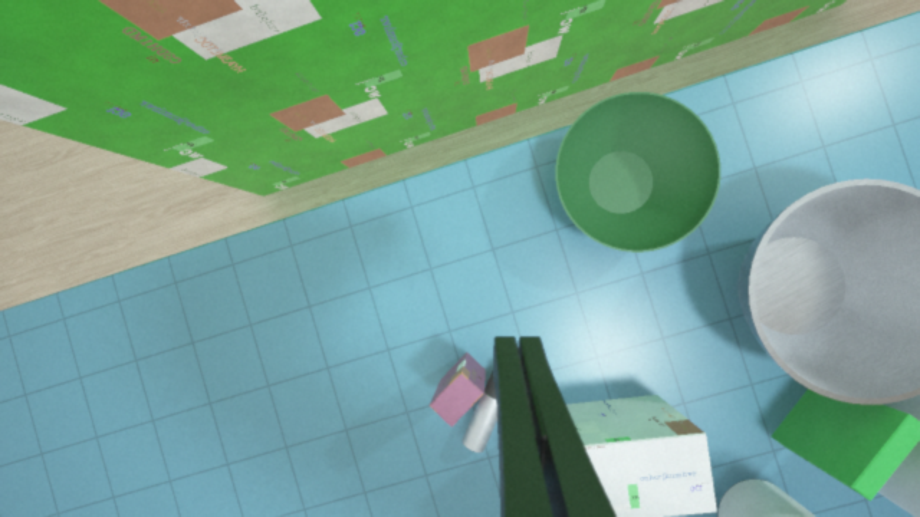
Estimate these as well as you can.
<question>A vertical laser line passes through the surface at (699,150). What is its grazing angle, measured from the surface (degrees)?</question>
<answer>31°</answer>
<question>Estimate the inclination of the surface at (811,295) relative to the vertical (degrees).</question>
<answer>90°</answer>
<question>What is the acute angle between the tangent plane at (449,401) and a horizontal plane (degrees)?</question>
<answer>1°</answer>
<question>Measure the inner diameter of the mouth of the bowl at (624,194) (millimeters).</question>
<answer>106 millimetres</answer>
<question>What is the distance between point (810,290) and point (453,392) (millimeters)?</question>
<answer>272 millimetres</answer>
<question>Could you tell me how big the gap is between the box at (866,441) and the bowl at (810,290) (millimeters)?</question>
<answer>4 millimetres</answer>
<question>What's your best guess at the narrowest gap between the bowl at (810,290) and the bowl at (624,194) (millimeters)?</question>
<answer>32 millimetres</answer>
